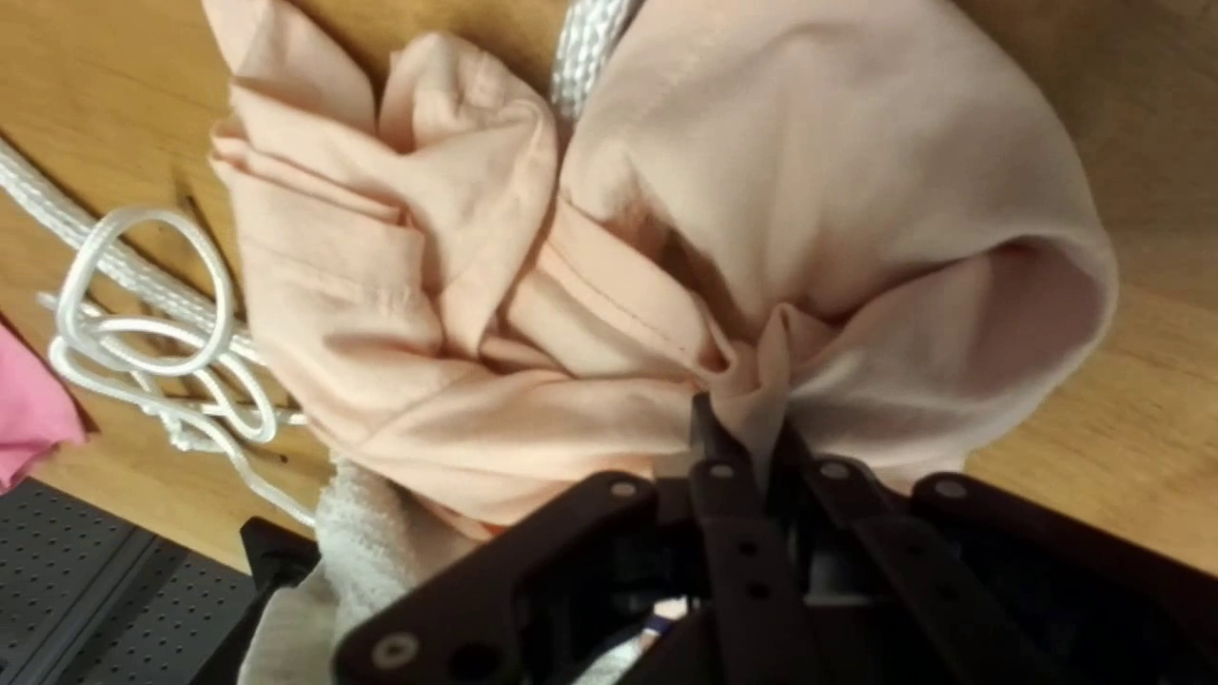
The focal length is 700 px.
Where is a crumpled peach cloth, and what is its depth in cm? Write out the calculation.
Pixel: (610, 333)
Edge pixels: (244, 267), (1114, 267)
Size in pixels = 1114 - 244 = 870 px
Actual size ≈ 20.5 cm
Depth = focal length · actual size / size in pixels = 700 · 20.5 / 870 = 16.5 cm
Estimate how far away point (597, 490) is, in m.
0.118
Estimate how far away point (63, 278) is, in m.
0.317
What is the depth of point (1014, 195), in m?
0.143
